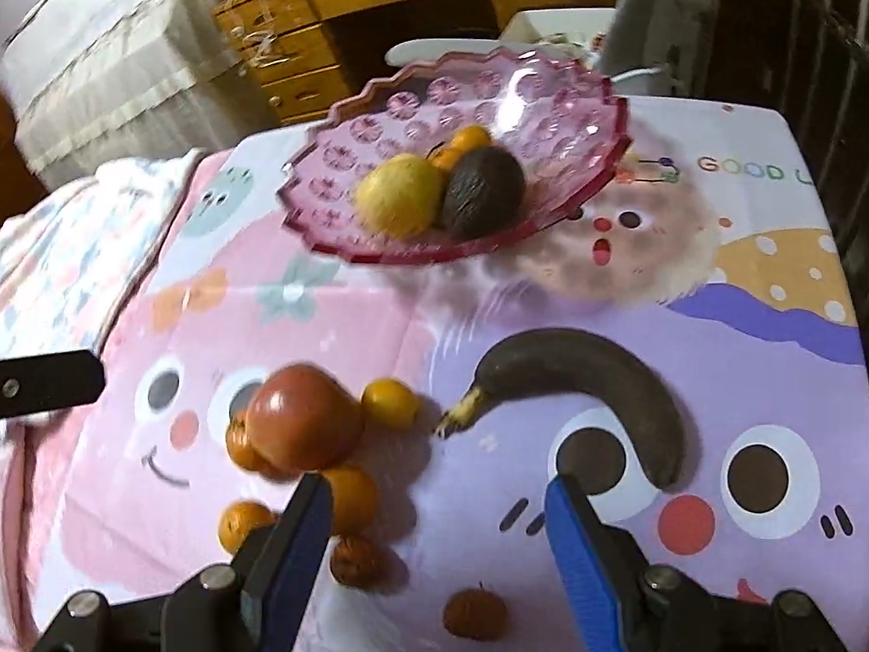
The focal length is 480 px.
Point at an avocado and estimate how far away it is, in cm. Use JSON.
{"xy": [486, 185], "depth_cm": 30.9}
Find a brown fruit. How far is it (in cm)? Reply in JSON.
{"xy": [303, 422], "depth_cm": 24.0}
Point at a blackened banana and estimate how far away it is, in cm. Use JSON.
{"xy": [538, 362], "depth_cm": 26.5}
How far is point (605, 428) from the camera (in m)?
0.259
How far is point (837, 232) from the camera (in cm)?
45.9
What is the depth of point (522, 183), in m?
0.322
